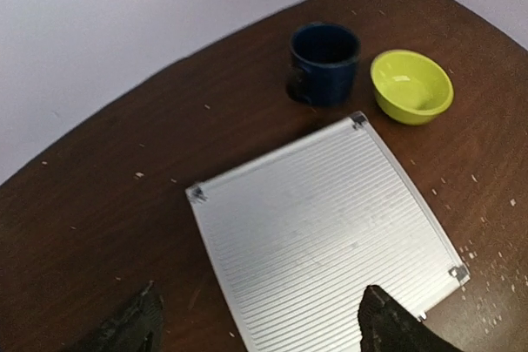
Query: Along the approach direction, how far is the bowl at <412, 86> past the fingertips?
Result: I'd say 32.3 cm.
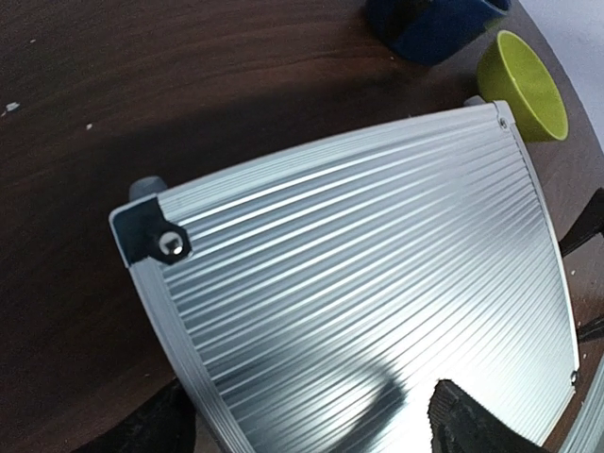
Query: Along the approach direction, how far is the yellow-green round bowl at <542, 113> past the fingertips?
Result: I'd say 22.0 cm.
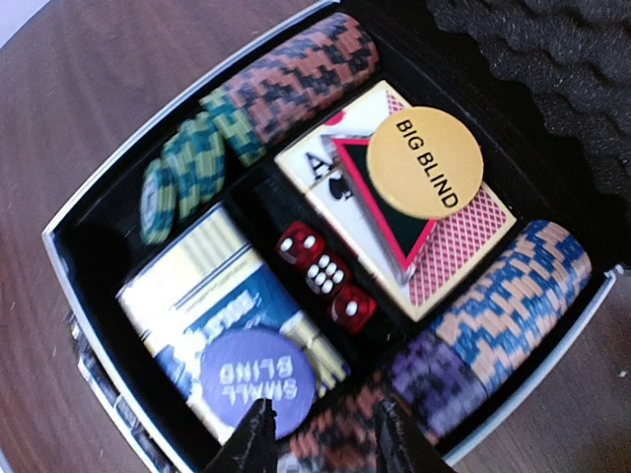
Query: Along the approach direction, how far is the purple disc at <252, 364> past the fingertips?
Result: I'd say 2.9 cm.
